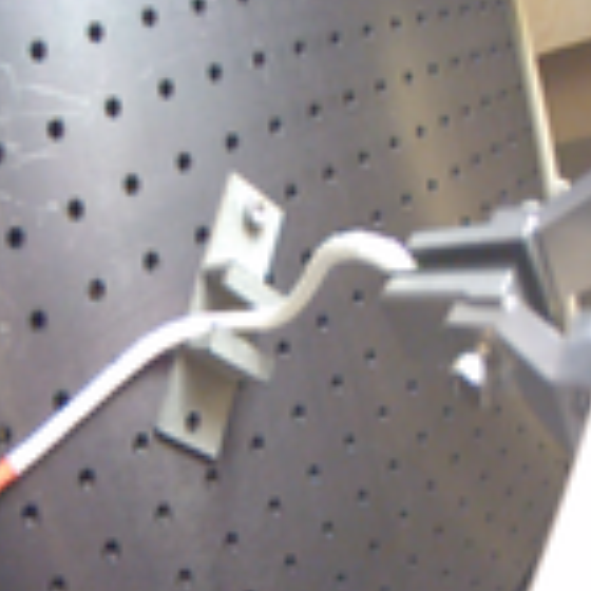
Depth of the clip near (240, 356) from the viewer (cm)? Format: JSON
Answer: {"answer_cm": 20.6}
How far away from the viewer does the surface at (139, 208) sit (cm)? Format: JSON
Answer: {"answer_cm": 21.3}
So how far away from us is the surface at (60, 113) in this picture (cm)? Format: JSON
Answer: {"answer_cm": 19.4}
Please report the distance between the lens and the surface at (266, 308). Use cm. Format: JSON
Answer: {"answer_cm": 21.6}
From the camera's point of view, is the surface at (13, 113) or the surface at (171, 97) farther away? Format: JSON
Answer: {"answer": "surface at (171, 97)"}
